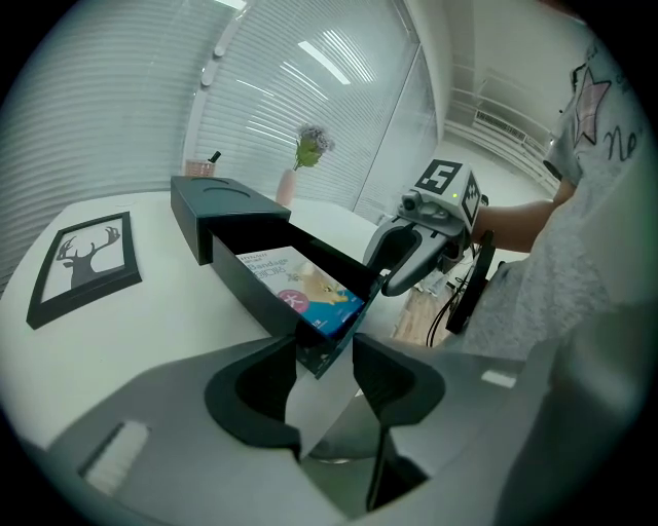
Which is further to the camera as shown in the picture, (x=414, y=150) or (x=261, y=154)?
(x=414, y=150)

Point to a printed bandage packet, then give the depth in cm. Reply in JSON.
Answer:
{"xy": [304, 290], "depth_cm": 13.2}

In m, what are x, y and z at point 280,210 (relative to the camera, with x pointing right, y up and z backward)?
(-0.073, 0.080, -0.240)

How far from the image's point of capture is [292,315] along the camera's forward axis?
10.1 cm

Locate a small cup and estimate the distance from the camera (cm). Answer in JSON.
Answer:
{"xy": [199, 164], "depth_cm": 29.1}

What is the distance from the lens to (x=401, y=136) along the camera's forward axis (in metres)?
1.08

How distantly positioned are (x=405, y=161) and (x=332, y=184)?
1225 mm

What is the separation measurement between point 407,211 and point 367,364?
0.688ft

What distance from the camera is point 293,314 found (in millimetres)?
100

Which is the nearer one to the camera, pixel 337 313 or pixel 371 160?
pixel 337 313

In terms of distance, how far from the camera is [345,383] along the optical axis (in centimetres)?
11.7

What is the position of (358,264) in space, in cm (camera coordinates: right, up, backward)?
(3.6, -0.6, -16.8)

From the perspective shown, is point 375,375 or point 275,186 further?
point 275,186

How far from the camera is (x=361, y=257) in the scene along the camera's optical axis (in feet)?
1.25

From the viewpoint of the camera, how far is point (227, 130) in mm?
355

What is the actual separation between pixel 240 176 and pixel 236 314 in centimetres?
54.6

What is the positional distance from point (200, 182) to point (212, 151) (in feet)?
0.79

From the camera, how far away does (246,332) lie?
12.6 cm

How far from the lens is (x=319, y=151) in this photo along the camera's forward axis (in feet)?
1.46
